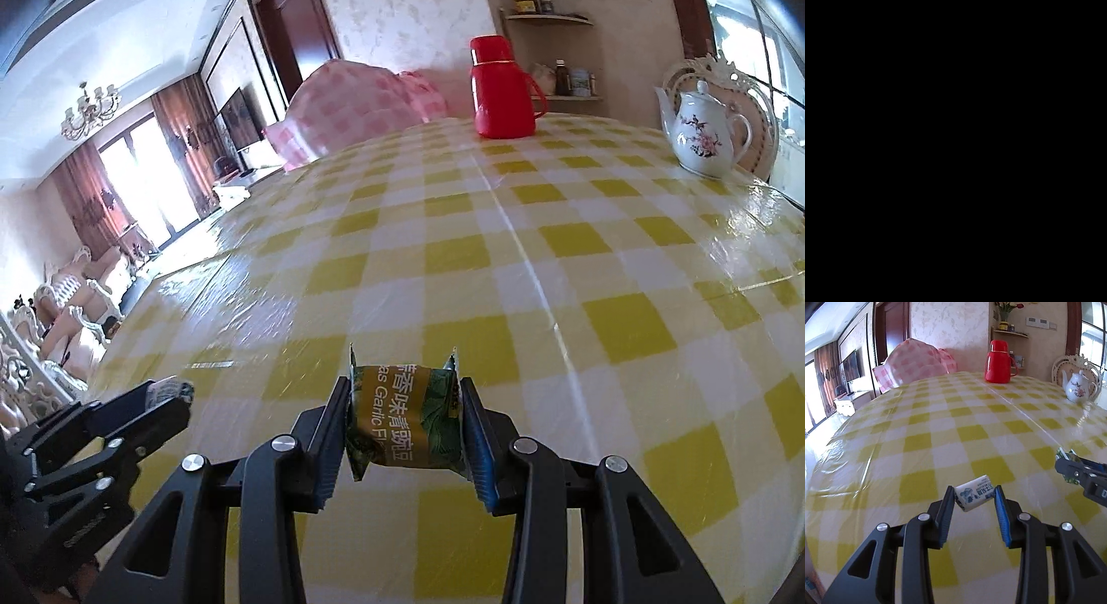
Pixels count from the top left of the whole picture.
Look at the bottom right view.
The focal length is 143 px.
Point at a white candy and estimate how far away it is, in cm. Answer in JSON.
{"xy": [974, 496], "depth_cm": 11.6}
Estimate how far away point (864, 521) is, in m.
0.14
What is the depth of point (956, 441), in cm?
27.5
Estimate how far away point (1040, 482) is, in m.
0.20
